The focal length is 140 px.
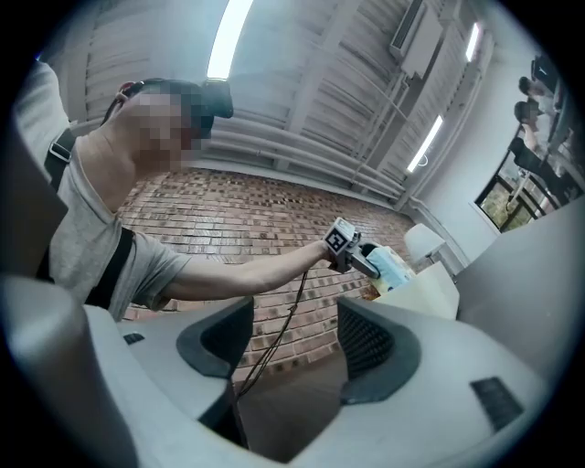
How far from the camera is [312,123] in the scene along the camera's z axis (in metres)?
1.542

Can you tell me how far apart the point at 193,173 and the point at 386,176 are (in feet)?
9.029

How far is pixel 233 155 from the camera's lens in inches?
58.64

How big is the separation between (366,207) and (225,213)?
1.941 meters

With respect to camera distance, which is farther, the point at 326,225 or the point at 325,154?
the point at 325,154

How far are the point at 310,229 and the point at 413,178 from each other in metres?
3.015

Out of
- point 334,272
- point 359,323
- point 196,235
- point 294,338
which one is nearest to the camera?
point 359,323

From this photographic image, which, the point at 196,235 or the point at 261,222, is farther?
the point at 261,222

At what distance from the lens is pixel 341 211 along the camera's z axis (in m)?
1.515

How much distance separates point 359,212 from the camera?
5.610 feet

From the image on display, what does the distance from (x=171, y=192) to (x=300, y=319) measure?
1.207 metres

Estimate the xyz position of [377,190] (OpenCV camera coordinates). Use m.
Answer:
(1.534, -0.766, 2.223)

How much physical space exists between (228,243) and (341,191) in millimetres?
1830

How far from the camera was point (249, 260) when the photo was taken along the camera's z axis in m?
0.704

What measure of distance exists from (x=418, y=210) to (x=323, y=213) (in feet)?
9.568

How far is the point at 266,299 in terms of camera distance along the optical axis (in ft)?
1.944

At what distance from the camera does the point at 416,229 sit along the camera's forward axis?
59.2 cm

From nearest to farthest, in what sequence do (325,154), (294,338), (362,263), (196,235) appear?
(362,263), (294,338), (196,235), (325,154)

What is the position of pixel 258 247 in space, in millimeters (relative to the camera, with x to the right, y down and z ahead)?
(-204, 84, 783)

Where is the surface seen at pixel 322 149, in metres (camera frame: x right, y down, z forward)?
(0.351, -1.019, 1.520)

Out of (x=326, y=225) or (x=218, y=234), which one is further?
(x=326, y=225)

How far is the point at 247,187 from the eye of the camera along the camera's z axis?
3.872ft

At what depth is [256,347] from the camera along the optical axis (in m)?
0.434
